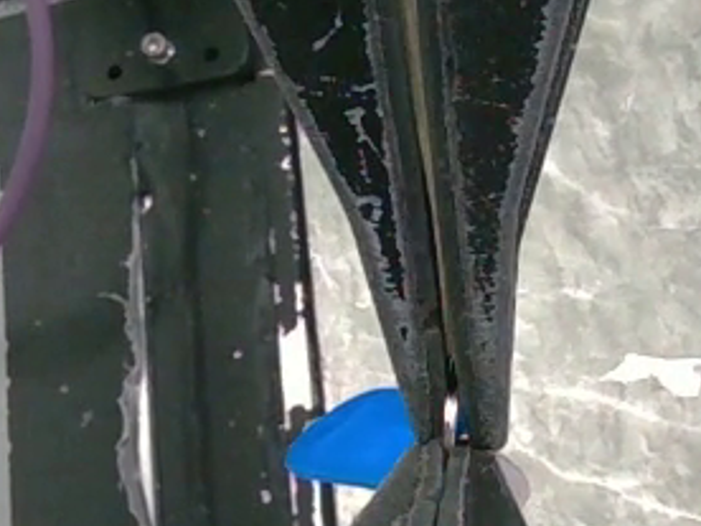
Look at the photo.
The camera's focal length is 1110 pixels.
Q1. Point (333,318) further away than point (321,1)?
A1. yes

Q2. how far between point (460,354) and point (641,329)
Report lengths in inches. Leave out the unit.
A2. 10.4

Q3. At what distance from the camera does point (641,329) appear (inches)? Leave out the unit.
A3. 15.1

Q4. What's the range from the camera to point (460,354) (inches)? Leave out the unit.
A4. 5.4

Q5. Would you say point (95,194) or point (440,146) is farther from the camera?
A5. point (95,194)

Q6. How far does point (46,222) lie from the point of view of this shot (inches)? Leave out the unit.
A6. 17.8

